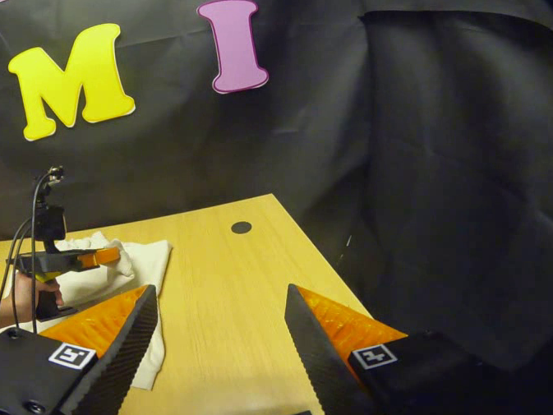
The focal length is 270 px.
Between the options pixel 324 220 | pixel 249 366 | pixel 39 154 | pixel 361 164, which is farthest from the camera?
pixel 324 220

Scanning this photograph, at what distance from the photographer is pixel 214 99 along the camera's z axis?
0.631 m

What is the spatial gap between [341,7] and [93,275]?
1102 mm

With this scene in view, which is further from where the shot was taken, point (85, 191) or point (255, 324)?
point (85, 191)

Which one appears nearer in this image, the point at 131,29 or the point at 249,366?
the point at 249,366

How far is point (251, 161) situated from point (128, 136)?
36.2 centimetres

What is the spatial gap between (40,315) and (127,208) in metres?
0.502

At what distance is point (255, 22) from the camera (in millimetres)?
549

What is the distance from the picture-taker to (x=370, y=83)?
70.5 centimetres

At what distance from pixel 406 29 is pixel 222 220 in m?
0.804

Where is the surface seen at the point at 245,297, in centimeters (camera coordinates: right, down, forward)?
(-5.3, 19.9, 48.2)

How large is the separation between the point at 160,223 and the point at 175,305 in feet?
1.114

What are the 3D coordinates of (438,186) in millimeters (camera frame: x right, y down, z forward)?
(434, -47, 603)

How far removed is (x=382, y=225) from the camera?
83.0 cm

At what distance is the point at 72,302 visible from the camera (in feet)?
1.335

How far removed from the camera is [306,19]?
1.904 feet

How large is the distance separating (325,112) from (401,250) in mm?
533

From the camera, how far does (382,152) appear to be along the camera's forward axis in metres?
0.759

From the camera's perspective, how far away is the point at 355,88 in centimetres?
71.0

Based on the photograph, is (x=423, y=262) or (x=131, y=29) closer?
(x=131, y=29)

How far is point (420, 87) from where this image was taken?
0.551 m

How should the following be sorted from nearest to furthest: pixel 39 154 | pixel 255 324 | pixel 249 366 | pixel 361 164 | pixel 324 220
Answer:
pixel 249 366, pixel 255 324, pixel 39 154, pixel 361 164, pixel 324 220

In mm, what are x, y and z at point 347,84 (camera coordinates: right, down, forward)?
(238, -411, 705)
